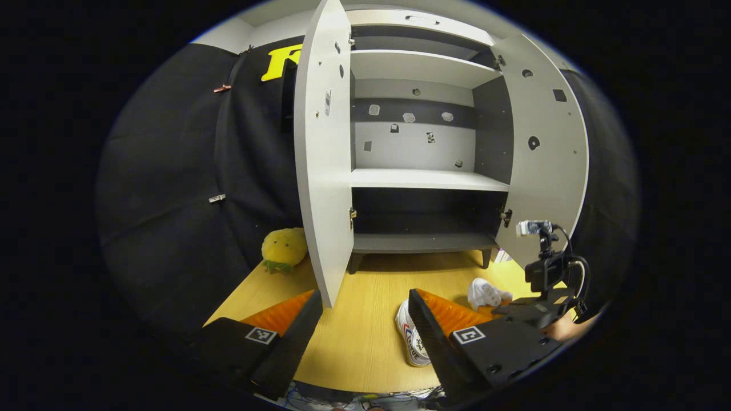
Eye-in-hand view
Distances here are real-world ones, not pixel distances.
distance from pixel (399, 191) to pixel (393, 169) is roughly 10.9 cm
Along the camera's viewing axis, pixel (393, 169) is 65.5 cm out.
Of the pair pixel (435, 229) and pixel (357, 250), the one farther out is pixel (435, 229).
